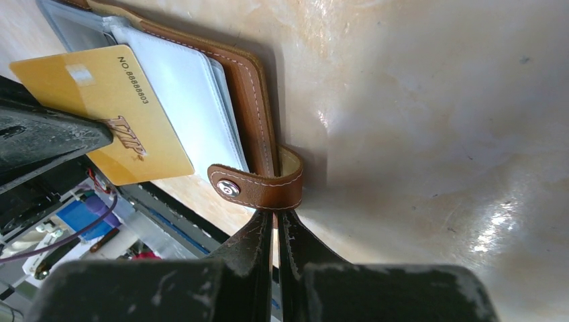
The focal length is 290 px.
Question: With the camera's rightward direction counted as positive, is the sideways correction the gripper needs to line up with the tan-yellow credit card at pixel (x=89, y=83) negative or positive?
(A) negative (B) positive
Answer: A

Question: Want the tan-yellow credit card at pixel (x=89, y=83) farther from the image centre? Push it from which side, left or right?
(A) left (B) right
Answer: B

